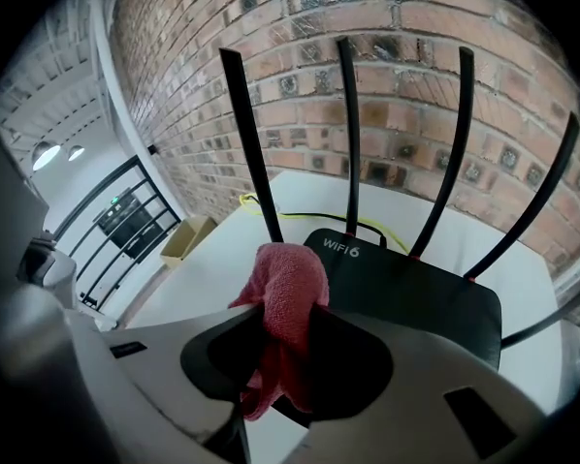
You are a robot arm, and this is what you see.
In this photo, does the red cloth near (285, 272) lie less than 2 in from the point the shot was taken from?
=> nope
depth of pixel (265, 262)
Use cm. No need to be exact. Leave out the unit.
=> 11
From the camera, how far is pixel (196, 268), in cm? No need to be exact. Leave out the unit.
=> 22
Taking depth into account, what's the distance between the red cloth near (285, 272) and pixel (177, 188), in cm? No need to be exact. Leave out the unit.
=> 172
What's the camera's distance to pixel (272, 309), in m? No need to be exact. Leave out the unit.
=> 0.09
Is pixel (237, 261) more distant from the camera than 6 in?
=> yep
